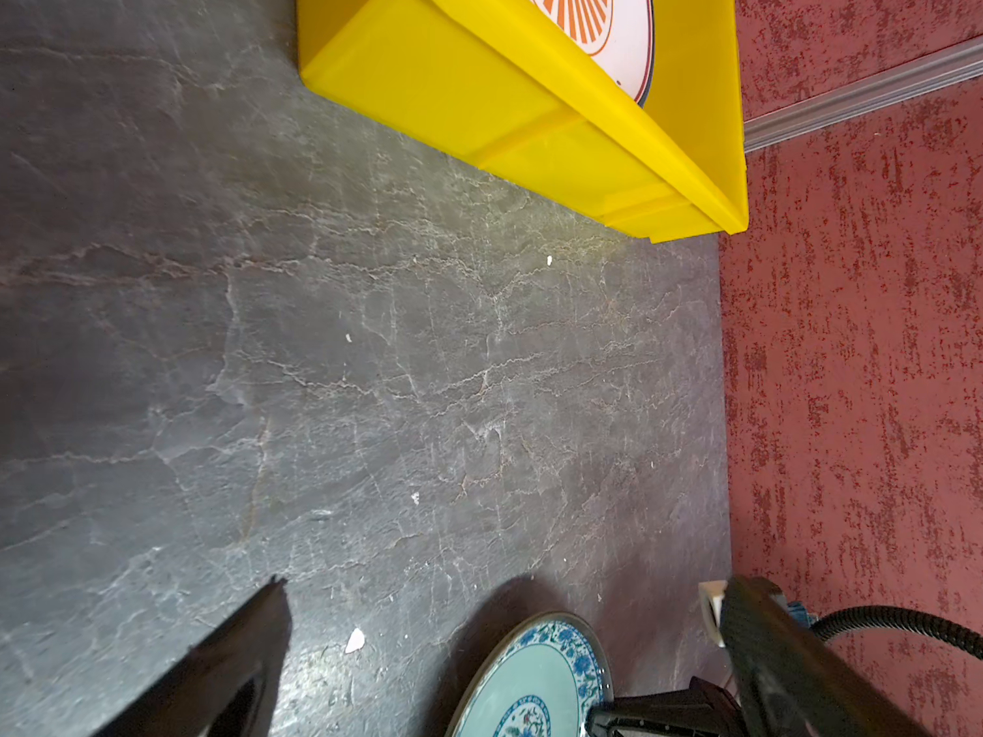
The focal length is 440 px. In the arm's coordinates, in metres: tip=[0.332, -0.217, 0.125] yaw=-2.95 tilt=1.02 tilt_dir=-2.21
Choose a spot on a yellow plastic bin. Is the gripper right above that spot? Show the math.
Yellow plastic bin: at (426, 44)
Going straight down, the gripper lands at: (275, 524)
Gap right in the image ≈ 0.009 m
Gap up in the image ≈ 0.159 m
Image right, in the arm's axes = (cos(yaw), sin(yaw)) = (cos(-2.95), sin(-2.95)) = (-0.982, -0.190)
Image up, in the arm's axes = (-sin(yaw), cos(yaw)) = (0.190, -0.982)
Move = gap right × image right + gap up × image up = 0.009 × (-0.982, -0.190) + 0.159 × (0.190, -0.982) = (0.021, -0.158) m
New position = tip + move = (0.332, -0.217) + (0.021, -0.158) = (0.353, -0.375) m
Distance to move = √(0.021² + (-0.158)²) = 0.159 m
Lined up (within 0.02 m)? 0.159 ≥ 0.02, so no
